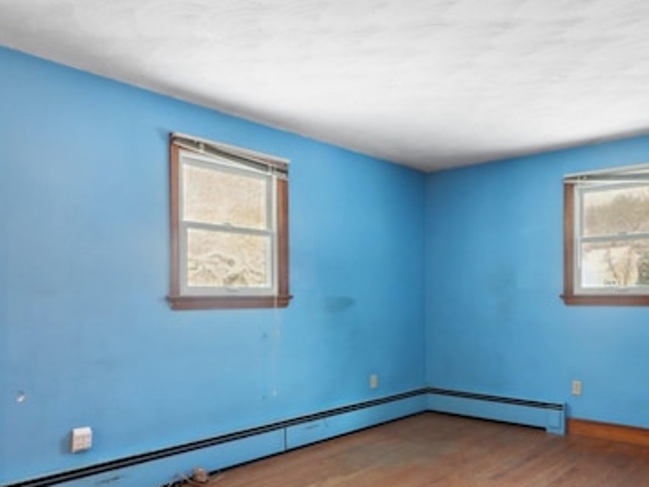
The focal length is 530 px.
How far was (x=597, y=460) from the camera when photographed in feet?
11.2

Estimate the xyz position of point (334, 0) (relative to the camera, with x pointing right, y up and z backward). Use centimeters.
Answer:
(6, 102, -234)

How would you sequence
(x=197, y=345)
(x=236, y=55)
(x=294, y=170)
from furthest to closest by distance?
(x=294, y=170), (x=197, y=345), (x=236, y=55)

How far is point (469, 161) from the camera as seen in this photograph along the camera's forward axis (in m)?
4.98

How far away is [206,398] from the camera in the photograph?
3567 mm

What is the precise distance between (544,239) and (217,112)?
2866 millimetres

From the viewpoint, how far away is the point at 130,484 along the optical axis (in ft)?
10.3

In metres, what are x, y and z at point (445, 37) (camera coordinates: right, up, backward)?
(0.60, 0.99, -2.59)

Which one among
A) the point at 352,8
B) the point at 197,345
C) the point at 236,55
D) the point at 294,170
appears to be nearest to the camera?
the point at 352,8

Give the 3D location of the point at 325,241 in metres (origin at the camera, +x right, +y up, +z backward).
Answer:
(0.03, 0.00, -4.44)

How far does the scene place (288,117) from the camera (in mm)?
3907

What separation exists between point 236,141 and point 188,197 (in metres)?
0.55

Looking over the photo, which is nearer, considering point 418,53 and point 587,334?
point 418,53

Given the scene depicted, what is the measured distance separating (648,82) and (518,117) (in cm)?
89

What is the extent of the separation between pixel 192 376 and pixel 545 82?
9.38 feet

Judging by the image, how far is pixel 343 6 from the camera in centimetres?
238

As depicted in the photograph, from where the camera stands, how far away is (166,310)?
3.45 m

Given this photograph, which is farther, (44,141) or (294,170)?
(294,170)

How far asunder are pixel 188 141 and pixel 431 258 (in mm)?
2740

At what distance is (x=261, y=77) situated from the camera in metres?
3.21

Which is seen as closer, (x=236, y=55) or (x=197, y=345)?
(x=236, y=55)

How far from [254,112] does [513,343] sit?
9.70 feet

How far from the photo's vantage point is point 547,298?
14.5ft
